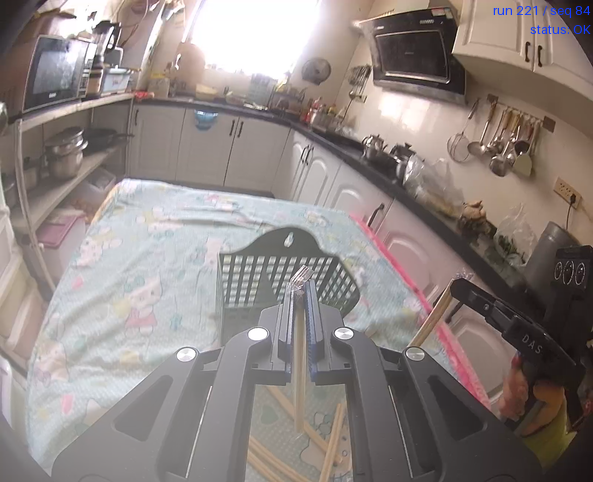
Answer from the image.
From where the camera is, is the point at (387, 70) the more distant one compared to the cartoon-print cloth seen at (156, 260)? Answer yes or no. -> yes
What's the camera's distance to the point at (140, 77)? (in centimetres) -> 119.5 centimeters
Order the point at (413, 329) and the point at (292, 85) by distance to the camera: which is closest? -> the point at (413, 329)
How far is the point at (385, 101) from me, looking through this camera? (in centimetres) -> 146.1 centimeters
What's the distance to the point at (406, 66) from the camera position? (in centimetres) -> 106.4 centimeters
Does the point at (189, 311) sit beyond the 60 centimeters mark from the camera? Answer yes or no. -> no
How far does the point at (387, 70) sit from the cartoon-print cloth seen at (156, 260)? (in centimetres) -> 181.4 centimeters
